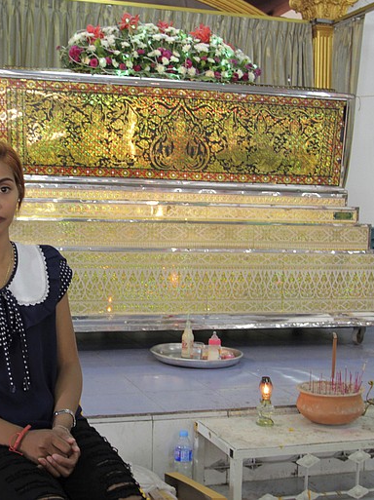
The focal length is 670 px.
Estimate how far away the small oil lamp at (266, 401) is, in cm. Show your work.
Opposite edges: (265, 375), (265, 426)
Physical span: about 20.6 cm
Apparent span = 426 - 375 = 51 px
Depth = focal length * physical span / apparent span = 670 * 20.6 / 51 = 270.6 cm
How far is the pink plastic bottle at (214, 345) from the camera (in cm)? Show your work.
Opposite edges: (214, 331), (213, 360)
Physical span: about 16.5 cm
Apparent span = sqrt((214 - 213)^2 + (360 - 331)^2) = 29 px
Depth = focal length * physical span / apparent span = 670 * 16.5 / 29 = 381.2 cm
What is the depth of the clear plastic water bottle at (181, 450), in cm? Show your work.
Opposite edges: (182, 429), (183, 475)
Physical span: about 18.8 cm
Apparent span = sqrt((183 - 182)^2 + (475 - 429)^2) = 46 px
Depth = focal length * physical span / apparent span = 670 * 18.8 / 46 = 273.8 cm
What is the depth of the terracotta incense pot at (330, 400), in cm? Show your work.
Opposite edges: (295, 402), (364, 403)
Physical span: about 27.4 cm
Apparent span = sqrt((364 - 295)^2 + (403 - 402)^2) = 69 px
Depth = focal length * physical span / apparent span = 670 * 27.4 / 69 = 266.1 cm
